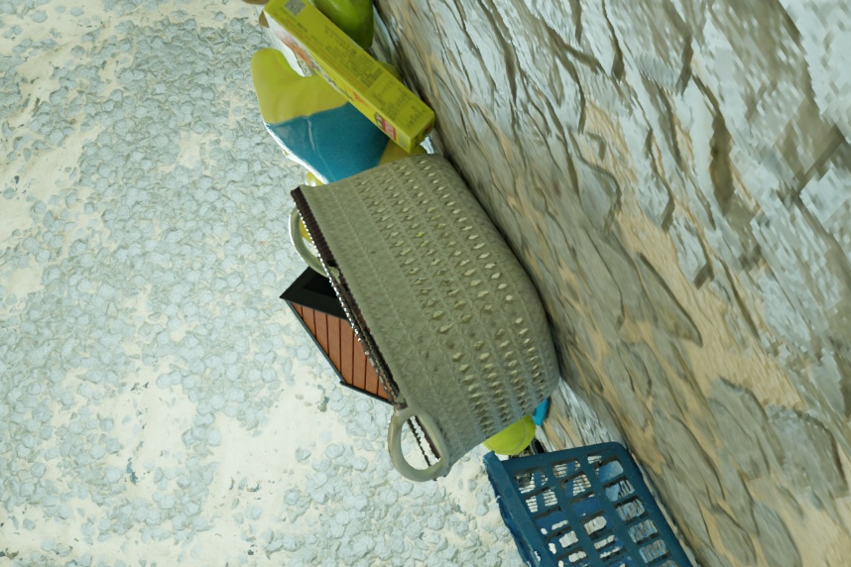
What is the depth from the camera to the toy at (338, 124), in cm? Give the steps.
Edge pixels: (256, 51), (384, 163)
Physical size across the line of sight ≈ 15.1 cm
Apparent size = √((384 - 256)² + (163 - 51)²) = 170 px
Focal length ≈ 910 px
Distance from the camera = focal length × physical size / apparent size = 910 × 15.1 / 170 = 80.8 cm
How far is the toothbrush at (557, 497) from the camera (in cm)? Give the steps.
Edge pixels: (562, 450), (562, 559)
Physical size across the line of sight ≈ 12.8 cm
Apparent size = 559 - 450 = 109 px
Distance from the camera = focal length × physical size / apparent size = 910 × 12.8 / 109 = 106.9 cm
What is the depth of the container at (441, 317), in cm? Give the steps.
Edge pixels: (371, 168), (487, 440)
Physical size across the line of sight ≈ 22.8 cm
Apparent size = √((487 - 371)² + (440 - 168)²) = 296 px
Distance from the camera = focal length × physical size / apparent size = 910 × 22.8 / 296 = 70.1 cm
